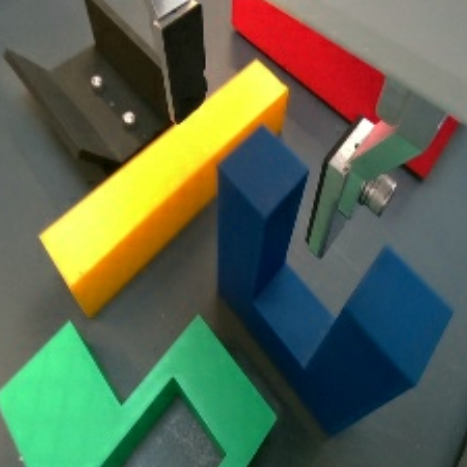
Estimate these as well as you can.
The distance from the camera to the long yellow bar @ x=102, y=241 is 19.9 cm.
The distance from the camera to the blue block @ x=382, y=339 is 11.5 cm.
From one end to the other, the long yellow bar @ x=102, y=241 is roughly 19.4 cm.
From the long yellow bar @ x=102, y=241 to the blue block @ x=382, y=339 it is 15.9 cm.
